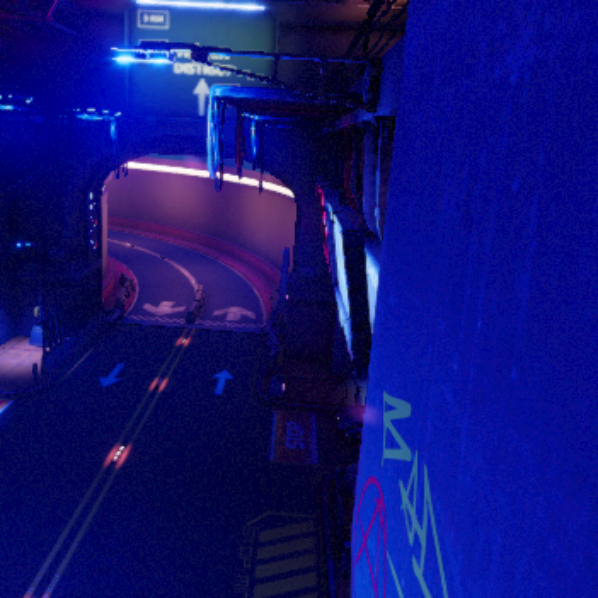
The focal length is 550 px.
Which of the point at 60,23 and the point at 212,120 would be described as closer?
the point at 212,120

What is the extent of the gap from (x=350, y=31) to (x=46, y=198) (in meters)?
18.5

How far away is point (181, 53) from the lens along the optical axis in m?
26.6

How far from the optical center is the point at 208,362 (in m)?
30.3

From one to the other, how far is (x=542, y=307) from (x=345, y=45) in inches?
1125

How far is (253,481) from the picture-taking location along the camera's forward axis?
20.3m

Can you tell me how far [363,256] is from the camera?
5454 millimetres

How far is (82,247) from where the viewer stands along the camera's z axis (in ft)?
107

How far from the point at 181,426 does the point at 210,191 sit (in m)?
40.2

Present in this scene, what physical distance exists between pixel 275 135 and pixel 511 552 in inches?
1112

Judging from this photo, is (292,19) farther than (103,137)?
No

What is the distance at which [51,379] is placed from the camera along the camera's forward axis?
26233 millimetres

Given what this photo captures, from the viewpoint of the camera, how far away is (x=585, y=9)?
1628 mm

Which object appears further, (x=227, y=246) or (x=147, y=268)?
(x=227, y=246)

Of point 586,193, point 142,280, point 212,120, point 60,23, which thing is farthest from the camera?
point 142,280

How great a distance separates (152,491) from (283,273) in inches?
352

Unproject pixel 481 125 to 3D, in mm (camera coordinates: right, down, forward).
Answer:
(818, -792, 2482)

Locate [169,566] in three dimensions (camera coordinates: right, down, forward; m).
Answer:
(-3.79, 7.69, 16.00)

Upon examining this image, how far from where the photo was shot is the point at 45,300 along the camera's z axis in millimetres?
30485

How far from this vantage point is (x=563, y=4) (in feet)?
5.79

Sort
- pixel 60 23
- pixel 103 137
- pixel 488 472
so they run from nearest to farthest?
1. pixel 488 472
2. pixel 60 23
3. pixel 103 137

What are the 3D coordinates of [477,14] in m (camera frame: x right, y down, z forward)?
(0.86, -1.38, 2.61)

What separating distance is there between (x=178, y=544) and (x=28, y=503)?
17.8 feet
